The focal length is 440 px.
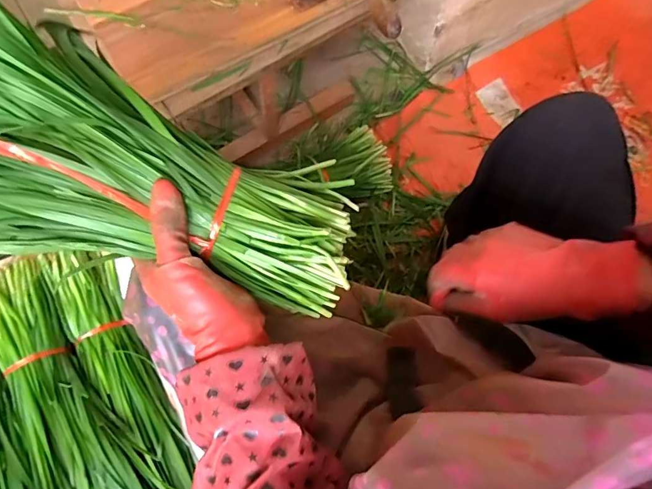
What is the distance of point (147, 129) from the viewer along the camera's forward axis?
1.029ft

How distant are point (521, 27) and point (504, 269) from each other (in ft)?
3.15

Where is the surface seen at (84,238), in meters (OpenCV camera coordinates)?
(-0.176, -0.003, 0.312)

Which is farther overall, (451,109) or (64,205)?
(451,109)

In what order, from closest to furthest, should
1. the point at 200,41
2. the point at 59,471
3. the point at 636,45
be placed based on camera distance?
the point at 59,471
the point at 200,41
the point at 636,45

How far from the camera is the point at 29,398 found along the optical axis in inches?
16.56

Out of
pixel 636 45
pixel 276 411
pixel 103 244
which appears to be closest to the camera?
pixel 276 411

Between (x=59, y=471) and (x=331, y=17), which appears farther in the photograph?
(x=331, y=17)

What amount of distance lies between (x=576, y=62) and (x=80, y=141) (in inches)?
43.16

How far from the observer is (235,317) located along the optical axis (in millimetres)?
310

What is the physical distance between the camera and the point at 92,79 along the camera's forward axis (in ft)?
1.06

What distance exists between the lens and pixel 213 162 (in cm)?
33.9

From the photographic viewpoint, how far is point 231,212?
327 mm

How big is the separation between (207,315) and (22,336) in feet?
0.92

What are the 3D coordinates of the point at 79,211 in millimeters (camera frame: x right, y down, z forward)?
(-170, -21, 295)

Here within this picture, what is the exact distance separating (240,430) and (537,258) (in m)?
0.26

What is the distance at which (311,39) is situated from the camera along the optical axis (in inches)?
28.88

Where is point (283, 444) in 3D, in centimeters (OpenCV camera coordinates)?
(-2.9, 13.4, 28.0)

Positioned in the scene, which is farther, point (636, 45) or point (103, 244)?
point (636, 45)

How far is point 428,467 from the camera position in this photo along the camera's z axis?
23.6 centimetres

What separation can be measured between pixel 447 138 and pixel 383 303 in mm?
521

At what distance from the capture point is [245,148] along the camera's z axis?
0.92 meters

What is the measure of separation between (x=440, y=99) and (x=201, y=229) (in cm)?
81.1
